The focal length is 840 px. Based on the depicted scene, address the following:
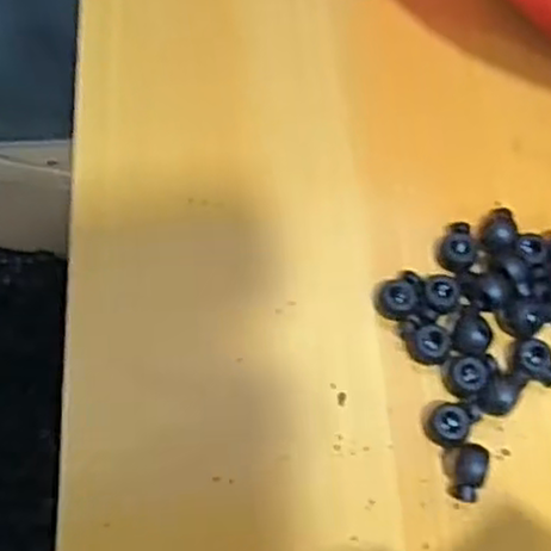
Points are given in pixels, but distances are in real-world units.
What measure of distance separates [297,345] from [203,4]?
0.20m

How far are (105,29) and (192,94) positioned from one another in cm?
6.1

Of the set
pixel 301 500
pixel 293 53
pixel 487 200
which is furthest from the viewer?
pixel 293 53

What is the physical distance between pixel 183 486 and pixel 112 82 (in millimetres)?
199

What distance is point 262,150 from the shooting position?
15.96 inches

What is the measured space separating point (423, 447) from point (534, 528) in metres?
0.05

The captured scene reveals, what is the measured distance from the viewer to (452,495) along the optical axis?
1.097ft

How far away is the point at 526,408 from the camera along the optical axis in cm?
34.9

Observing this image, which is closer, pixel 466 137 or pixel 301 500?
pixel 301 500

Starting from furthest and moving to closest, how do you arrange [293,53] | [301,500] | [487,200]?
[293,53]
[487,200]
[301,500]

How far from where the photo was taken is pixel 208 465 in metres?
0.35

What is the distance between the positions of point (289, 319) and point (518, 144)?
142 mm

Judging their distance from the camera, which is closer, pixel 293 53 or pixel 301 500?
pixel 301 500

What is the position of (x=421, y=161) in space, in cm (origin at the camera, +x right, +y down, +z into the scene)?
(7.0, -5.5, 40.0)

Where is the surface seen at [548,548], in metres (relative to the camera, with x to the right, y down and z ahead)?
(0.106, 0.106, 0.323)

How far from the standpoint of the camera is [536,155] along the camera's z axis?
400 millimetres

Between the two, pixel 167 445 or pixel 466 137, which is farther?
pixel 466 137

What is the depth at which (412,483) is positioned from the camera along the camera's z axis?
33.8cm

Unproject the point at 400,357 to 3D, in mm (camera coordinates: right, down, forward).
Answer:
(54, 35, 362)

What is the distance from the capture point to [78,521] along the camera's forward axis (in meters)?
0.34

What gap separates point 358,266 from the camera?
379 millimetres

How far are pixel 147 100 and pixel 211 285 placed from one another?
103 millimetres

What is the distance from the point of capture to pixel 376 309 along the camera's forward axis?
370 mm
